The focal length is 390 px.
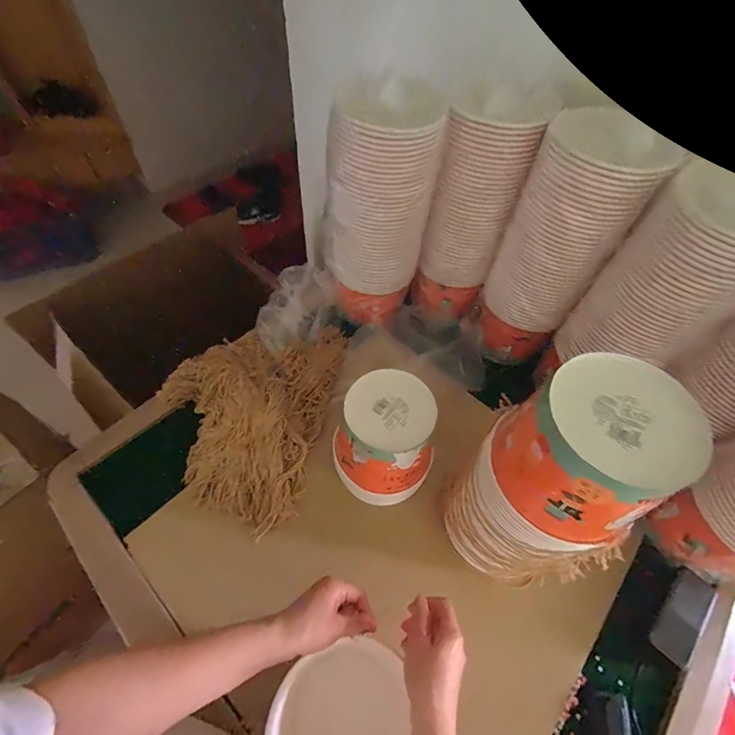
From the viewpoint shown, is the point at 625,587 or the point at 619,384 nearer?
the point at 619,384

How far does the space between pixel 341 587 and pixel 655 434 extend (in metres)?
0.36

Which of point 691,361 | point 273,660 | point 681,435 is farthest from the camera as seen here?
point 691,361

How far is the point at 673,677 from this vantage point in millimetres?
522

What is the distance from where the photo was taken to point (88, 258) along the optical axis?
0.95 metres

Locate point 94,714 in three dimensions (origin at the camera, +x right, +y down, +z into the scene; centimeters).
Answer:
(-21.8, 27.7, 31.3)

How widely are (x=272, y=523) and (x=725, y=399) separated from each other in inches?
26.56

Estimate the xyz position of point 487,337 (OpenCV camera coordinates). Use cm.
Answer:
(23.7, -5.9, 77.5)

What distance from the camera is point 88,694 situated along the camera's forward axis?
31.8 centimetres

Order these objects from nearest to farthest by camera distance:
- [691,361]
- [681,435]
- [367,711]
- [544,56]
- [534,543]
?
[681,435], [534,543], [367,711], [691,361], [544,56]

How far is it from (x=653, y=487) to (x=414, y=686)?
0.915ft

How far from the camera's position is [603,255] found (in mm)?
571

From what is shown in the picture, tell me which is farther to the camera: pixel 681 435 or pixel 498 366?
pixel 498 366

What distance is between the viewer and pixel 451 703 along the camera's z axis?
0.36 meters

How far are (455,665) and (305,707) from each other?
239 mm

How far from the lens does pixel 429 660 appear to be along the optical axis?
1.230 feet

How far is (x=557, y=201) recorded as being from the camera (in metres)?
0.56

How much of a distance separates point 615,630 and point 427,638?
35.9cm

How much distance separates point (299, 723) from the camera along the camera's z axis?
48.2 cm

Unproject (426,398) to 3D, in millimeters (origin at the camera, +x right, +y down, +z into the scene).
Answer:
(83, 44, 557)

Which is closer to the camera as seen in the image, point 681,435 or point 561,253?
point 681,435

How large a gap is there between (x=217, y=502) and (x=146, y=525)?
10.9cm

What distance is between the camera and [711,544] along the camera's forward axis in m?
0.55
